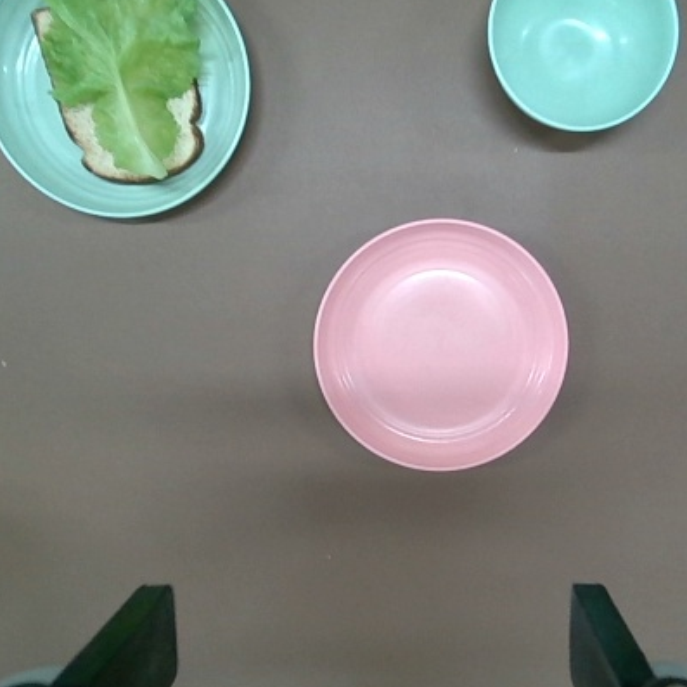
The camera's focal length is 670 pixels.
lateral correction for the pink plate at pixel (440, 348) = Right
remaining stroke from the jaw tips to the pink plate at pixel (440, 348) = 0.383 meters
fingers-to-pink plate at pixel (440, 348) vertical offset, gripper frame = Up: 0.027 meters
